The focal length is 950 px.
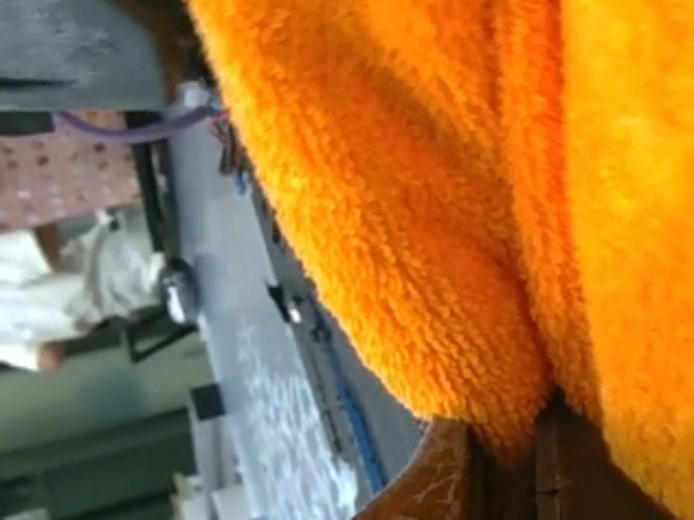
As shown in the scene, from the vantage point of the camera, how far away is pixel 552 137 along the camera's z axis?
10.8cm

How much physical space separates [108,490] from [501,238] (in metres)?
5.642

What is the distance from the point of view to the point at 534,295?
11.6 centimetres

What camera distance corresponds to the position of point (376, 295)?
0.394 ft

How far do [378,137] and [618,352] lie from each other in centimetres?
3.8

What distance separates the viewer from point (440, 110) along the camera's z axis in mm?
114

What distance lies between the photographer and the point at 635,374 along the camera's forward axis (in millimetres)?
98

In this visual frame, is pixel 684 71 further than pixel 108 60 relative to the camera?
No

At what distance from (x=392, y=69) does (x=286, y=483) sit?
1.452 feet

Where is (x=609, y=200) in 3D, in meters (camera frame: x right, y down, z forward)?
(0.028, -0.006, 0.097)

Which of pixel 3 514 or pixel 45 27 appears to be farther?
pixel 3 514

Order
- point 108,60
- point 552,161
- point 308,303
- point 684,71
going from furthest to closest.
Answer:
point 308,303 > point 108,60 > point 552,161 > point 684,71

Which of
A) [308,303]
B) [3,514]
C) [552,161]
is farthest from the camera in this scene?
[3,514]

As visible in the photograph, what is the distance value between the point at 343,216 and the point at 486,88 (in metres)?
0.023

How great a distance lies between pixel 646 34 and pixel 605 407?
0.141ft

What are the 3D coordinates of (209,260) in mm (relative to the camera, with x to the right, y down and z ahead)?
(-89, 0, 688)

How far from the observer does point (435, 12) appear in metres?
0.109

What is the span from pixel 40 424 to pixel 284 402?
5.072 m

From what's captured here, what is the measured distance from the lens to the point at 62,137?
86.7 centimetres

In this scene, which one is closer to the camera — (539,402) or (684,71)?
(684,71)

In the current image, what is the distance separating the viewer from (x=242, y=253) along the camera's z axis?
513mm

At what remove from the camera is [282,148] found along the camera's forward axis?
11.9 cm

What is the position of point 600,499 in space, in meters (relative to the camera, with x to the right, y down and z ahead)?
(0.026, 0.024, 0.093)
